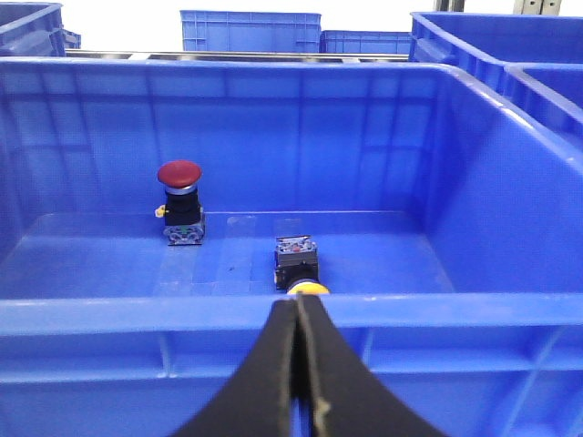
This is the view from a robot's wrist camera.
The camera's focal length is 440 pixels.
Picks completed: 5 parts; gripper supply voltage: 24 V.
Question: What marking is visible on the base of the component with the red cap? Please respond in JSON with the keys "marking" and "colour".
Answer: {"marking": "printed label-like markings", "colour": "whitish"}

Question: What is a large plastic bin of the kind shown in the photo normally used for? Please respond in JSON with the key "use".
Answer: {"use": "storing and transporting items"}

Question: For this image, determine the depth of the spot at [299, 265].
Answer: 0.347 metres

Question: What distance separates the spot at pixel [111, 268] from the camera?
Answer: 0.373 metres

Question: how far away is the spot at [299, 265] from the red button at [180, 195]
Answer: 0.116 metres

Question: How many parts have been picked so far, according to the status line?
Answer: 5 parts

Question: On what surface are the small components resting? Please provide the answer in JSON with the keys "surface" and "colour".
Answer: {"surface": "the floor of a plastic bin", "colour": "blue"}

Question: Say the depth of the red button at [180, 195].
Answer: 0.374 metres

